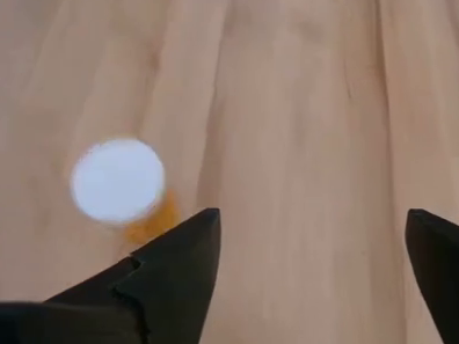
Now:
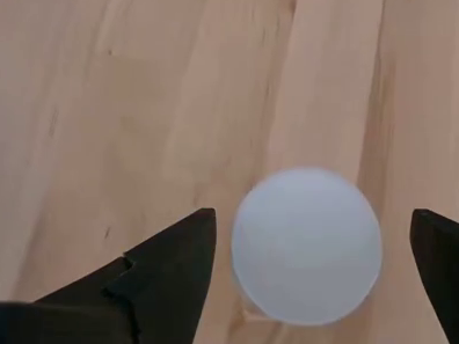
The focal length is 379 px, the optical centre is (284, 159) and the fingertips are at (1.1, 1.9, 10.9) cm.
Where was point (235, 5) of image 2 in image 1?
[117, 71]
